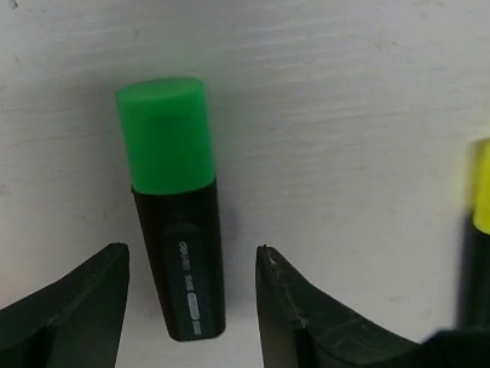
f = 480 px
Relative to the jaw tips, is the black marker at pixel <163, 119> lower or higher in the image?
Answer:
higher
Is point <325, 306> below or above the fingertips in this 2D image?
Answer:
below
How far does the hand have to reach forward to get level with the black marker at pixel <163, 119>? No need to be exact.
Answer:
2 cm
